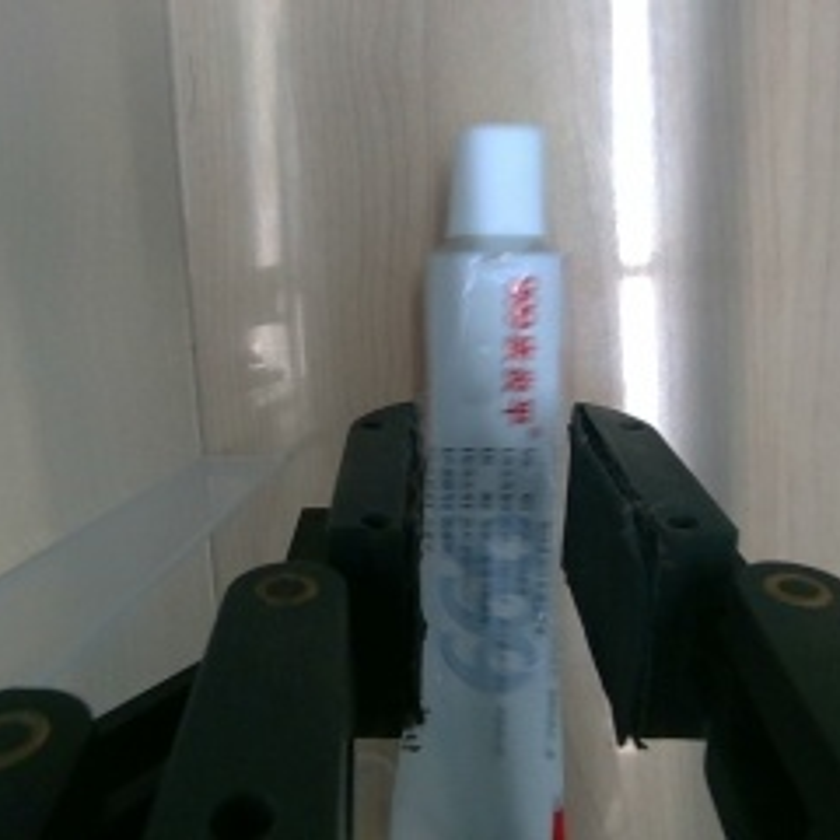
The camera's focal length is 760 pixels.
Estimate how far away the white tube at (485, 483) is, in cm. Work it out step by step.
True size ≈ 1.6 cm
Opposite edges: (425, 483), (558, 483)
Size in the image = 558 - 425 = 133 px
Distance = focal length × true size / size in the image = 760 × 1.6 / 133 = 9.1 cm
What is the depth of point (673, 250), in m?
0.130
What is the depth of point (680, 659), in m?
0.076
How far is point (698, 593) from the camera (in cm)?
7.5
